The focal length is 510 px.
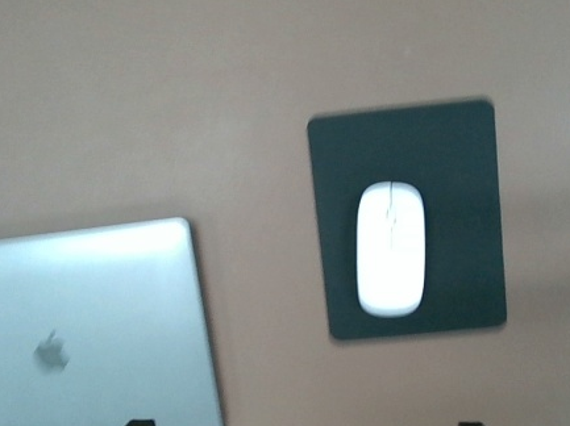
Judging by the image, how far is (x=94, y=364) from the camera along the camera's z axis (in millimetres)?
494

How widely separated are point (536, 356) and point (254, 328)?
0.264 meters

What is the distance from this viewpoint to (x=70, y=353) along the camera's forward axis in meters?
0.497

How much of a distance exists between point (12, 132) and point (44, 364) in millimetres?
219

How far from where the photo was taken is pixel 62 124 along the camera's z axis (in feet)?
1.604

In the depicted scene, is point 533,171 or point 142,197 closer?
point 533,171

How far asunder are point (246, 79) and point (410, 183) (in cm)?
17.0

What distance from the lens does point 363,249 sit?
433 mm

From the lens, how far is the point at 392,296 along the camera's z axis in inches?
17.14

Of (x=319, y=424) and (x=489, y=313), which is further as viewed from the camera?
(x=319, y=424)

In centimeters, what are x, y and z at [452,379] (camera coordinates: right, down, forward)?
(15.6, 15.6, 45.4)

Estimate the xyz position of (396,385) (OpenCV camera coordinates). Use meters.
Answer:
(0.105, 0.163, 0.461)

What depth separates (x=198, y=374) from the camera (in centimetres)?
47.9

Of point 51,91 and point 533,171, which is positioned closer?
point 533,171

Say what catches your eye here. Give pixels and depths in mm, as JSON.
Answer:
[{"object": "white mouse", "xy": [390, 247], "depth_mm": 430}, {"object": "black mat", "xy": [453, 157], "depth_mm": 441}, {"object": "shut silver laptop", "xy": [58, 329], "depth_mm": 496}]

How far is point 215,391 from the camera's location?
478 mm

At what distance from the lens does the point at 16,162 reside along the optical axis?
1.632 feet

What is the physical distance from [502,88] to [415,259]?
166 millimetres
